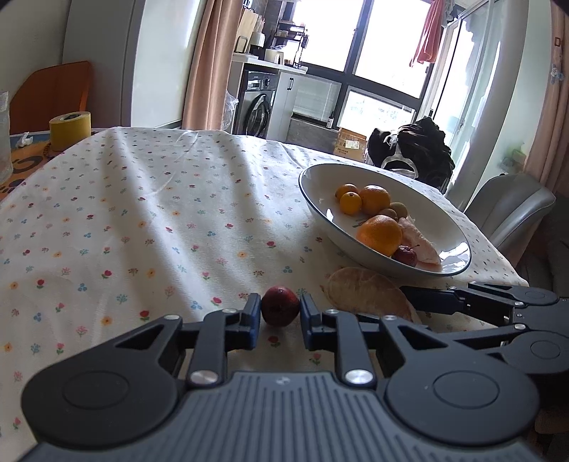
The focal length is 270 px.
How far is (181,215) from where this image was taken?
0.780ft

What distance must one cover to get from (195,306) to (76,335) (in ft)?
0.268

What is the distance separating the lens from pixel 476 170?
1.021 m

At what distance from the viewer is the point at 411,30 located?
178.0 centimetres

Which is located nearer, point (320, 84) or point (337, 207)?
point (337, 207)

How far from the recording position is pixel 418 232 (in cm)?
25.5

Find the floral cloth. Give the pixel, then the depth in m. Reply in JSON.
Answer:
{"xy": [142, 220], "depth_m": 0.198}

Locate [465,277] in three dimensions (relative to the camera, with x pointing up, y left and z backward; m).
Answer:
(-0.048, -0.219, -0.258)

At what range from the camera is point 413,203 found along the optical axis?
328mm

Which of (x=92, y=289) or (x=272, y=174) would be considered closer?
(x=92, y=289)

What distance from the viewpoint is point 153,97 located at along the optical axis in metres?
0.820

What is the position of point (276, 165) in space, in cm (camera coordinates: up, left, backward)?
(10.8, 0.8, -39.1)

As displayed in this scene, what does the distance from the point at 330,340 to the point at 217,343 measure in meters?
0.045

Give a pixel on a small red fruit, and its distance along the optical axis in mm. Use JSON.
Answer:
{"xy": [280, 310], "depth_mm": 144}

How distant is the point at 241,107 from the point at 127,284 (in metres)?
1.618

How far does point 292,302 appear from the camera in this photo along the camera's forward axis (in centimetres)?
14.3

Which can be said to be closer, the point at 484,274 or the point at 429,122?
the point at 484,274

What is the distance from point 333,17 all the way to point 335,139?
1.419 metres

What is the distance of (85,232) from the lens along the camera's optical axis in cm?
18.3
